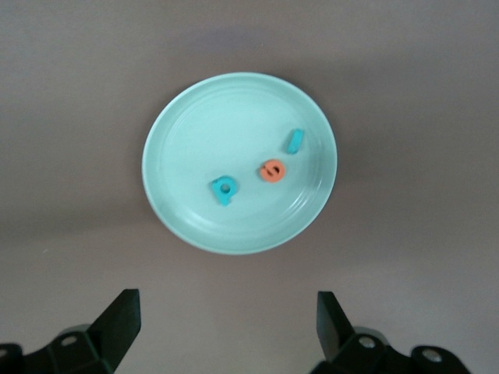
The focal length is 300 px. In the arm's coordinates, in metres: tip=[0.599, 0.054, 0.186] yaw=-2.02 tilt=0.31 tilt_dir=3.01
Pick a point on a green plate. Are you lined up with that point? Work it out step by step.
Green plate: pixel (203, 132)
Going straight down, the gripper lands at: (222, 178)
Offset right in the picture ~ -0.016 m
Offset up in the picture ~ 0.049 m
Picture right, in the arm's axes = (cos(yaw), sin(yaw)) = (cos(-2.02), sin(-2.02)) = (-0.434, -0.901)
Picture up, in the arm's axes = (-sin(yaw), cos(yaw)) = (0.901, -0.434)
Move = offset right * picture right + offset up * picture up = -0.016 * (-0.434, -0.901) + 0.049 * (0.901, -0.434) = (0.051, -0.007) m
Goal = tip + move = (0.599, 0.054) + (0.051, -0.007) = (0.650, 0.047) m
Distance to move = sqrt(0.051**2 + (-0.007)**2) = 0.051 m
Lined up (within 0.02 m)? 0.051 >= 0.02, so no
